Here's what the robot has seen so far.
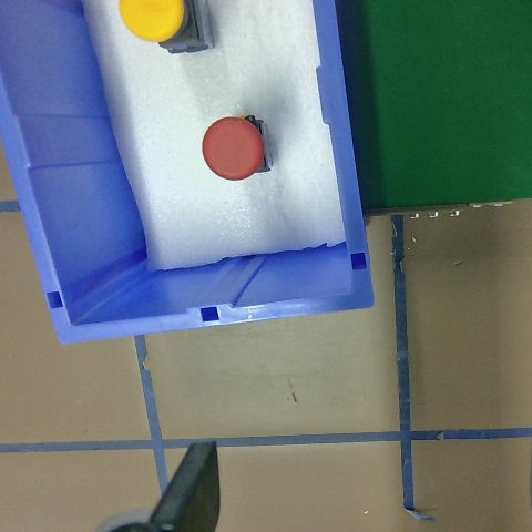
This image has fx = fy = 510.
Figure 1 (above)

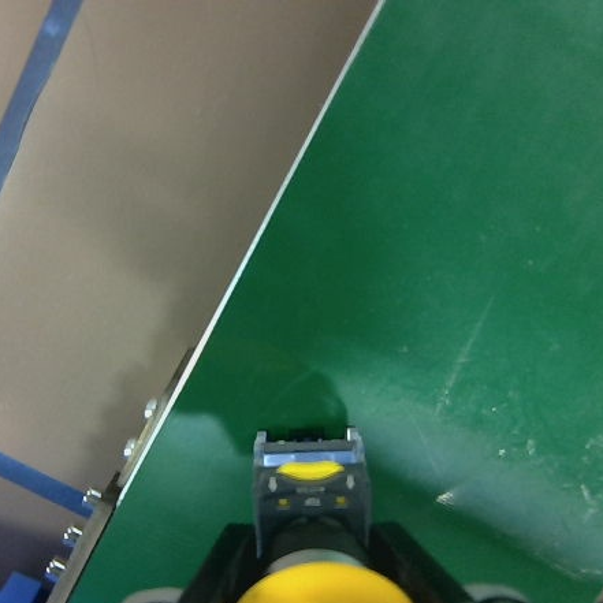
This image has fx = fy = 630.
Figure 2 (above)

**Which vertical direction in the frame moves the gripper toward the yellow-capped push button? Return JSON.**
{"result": "up"}

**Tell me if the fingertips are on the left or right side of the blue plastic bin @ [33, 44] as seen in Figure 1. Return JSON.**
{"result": "right"}

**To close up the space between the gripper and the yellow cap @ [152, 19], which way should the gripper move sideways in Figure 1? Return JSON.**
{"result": "left"}

